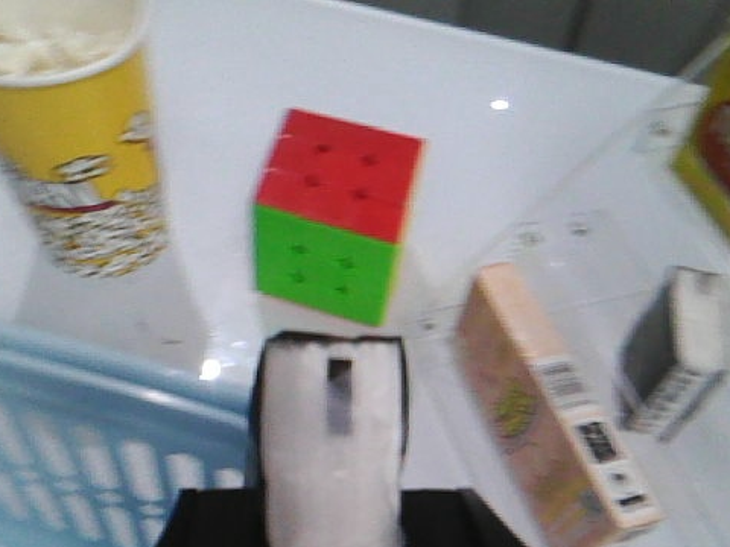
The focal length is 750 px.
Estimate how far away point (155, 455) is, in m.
0.278
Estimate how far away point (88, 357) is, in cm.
25.6
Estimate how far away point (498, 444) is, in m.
0.445
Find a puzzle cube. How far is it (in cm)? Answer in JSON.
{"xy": [338, 181], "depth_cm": 43.7}
